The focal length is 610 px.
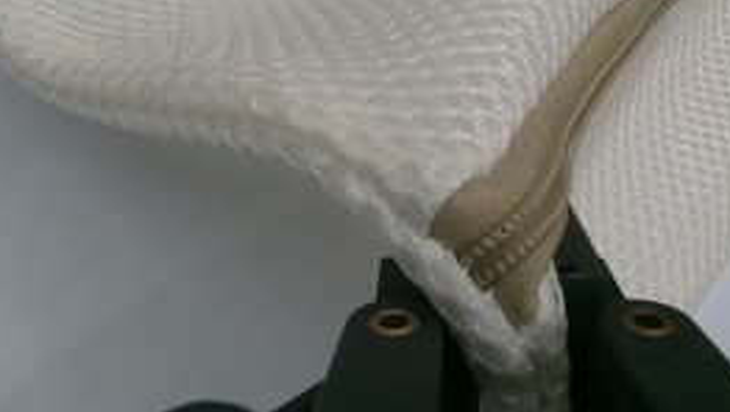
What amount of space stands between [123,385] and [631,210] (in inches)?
4.11

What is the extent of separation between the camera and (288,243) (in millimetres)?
120

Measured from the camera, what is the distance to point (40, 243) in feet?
0.39

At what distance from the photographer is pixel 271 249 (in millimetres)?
123

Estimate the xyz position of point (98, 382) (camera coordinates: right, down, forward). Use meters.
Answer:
(-0.045, 0.030, 0.108)

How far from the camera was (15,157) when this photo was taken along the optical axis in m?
0.13

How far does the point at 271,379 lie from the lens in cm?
11.5

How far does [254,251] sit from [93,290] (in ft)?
0.10

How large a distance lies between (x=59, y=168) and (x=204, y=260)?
3.5 cm

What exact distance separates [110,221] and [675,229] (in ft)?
0.39

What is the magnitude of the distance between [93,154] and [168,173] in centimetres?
1.6

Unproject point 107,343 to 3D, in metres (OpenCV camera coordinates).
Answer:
(-0.045, 0.024, 0.112)

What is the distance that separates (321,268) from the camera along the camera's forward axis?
119mm

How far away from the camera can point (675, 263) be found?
12.7 centimetres

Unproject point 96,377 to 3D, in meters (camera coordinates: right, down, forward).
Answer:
(-0.045, 0.029, 0.108)

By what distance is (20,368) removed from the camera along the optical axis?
0.11 metres

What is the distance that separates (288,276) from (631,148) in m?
0.08

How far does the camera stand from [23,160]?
0.13 m
